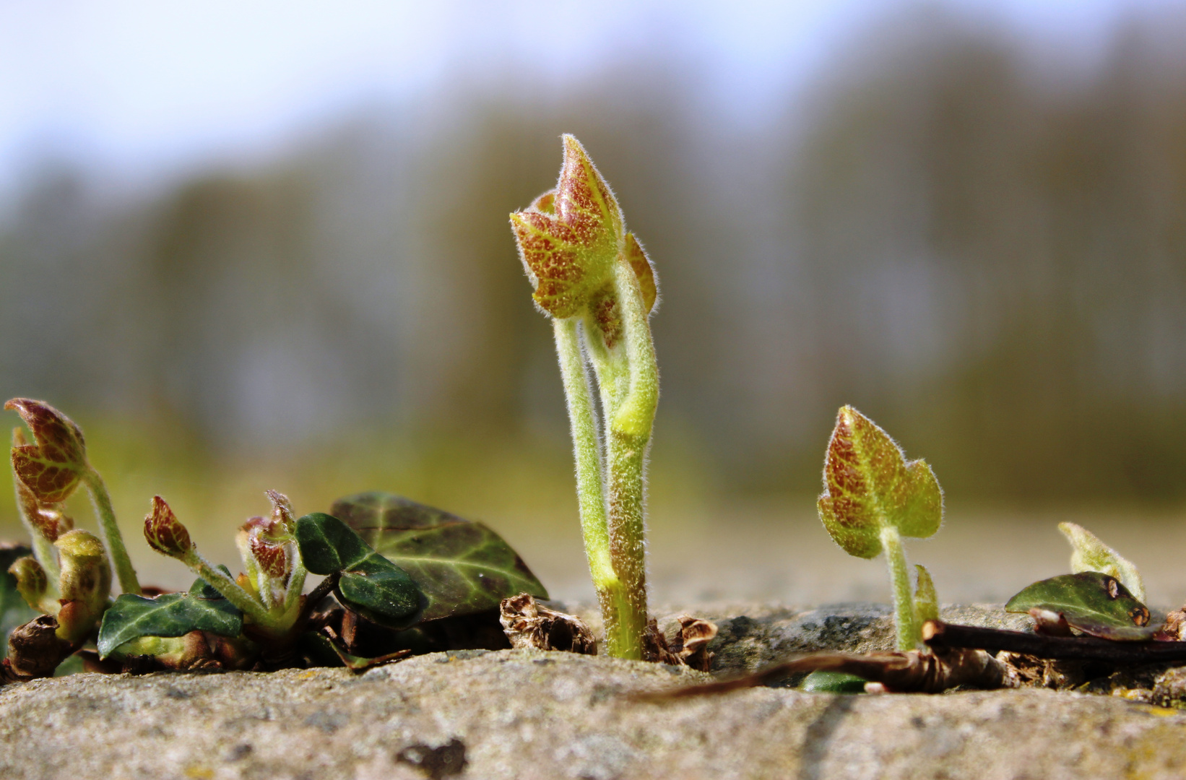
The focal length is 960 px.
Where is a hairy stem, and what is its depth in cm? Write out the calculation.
Position in the image: (586, 452)
Endpoints: (567, 319), (600, 591)
Size in the image = sqrt((600 - 567)**2 + (591 - 319)**2) = 274 px
Physical size ~ 2.1 cm
Distance = focal length * physical size / size in the image = 960 * 2.1 / 274 = 7.4 cm
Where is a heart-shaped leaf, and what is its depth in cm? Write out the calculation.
Position in the image: (440, 552)
Endpoints: (338, 500), (544, 598)
Size in the image = sqrt((544 - 338)**2 + (598 - 500)**2) = 228 px
Physical size ~ 2.0 cm
Distance = focal length * physical size / size in the image = 960 * 2.0 / 228 = 8.4 cm
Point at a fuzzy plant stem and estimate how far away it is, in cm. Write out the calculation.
Position in the image: (630, 464)
Endpoints: (626, 656), (630, 268)
Size in the image = sqrt((630 - 626)**2 + (656 - 268)**2) = 388 px
Physical size ~ 2.9 cm
Distance = focal length * physical size / size in the image = 960 * 2.9 / 388 = 7.2 cm
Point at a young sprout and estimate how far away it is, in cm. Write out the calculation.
Position in the image: (622, 363)
Endpoints: (568, 135), (635, 658)
Size in the image = sqrt((635 - 568)**2 + (658 - 135)**2) = 527 px
Physical size ~ 3.9 cm
Distance = focal length * physical size / size in the image = 960 * 3.9 / 527 = 7.1 cm
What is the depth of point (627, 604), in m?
0.072
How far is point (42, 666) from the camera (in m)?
0.079
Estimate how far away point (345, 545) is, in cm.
7.4
